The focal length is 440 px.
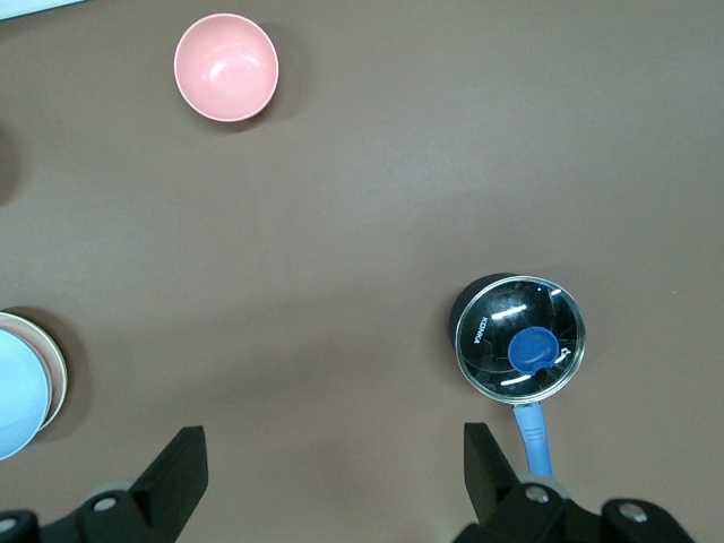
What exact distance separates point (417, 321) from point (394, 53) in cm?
38.6

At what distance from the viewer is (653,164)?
2.044 ft

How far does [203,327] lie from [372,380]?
0.884ft

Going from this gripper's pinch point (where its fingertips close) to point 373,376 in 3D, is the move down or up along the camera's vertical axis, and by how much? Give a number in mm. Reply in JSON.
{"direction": "down", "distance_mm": 97}

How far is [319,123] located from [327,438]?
472 millimetres

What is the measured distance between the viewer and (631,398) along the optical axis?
0.664 metres

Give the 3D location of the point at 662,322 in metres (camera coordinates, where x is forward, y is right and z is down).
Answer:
(0.649, 0.445, 0.074)

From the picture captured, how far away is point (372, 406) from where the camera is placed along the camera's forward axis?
67.1cm

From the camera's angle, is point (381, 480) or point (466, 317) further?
point (381, 480)

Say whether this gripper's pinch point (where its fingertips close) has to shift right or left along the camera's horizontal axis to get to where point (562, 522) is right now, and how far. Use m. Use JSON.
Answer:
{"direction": "right", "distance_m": 0.055}

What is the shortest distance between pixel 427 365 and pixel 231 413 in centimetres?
31.0

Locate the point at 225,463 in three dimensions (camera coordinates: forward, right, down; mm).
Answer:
(682, -218, 298)

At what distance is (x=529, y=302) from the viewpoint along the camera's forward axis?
56.9cm

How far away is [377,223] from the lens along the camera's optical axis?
64.1 cm

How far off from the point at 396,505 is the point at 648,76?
2.414 feet

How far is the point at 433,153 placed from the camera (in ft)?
2.060

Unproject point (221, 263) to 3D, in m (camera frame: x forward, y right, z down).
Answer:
(0.651, -0.214, -0.015)

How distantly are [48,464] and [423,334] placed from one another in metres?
0.626

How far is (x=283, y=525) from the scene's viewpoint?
0.693 m

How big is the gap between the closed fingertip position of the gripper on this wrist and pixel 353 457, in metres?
0.564

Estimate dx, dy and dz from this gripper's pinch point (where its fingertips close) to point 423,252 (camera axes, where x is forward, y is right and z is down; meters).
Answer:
(0.481, 0.097, -0.090)

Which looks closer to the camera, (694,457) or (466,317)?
(466,317)

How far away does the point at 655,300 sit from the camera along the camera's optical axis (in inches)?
25.41

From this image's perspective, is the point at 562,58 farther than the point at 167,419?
No

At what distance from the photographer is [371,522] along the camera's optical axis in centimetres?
69.0
